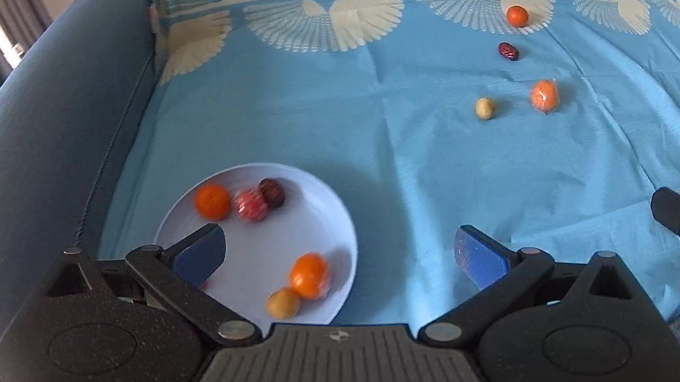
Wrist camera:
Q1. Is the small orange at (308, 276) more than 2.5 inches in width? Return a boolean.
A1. False

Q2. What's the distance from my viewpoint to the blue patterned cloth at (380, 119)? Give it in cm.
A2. 41.6 centimetres

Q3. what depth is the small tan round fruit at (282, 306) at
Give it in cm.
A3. 26.1 centimetres

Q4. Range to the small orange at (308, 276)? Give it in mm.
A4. 271 millimetres

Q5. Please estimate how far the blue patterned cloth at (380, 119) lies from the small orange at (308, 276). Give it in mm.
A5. 211 millimetres

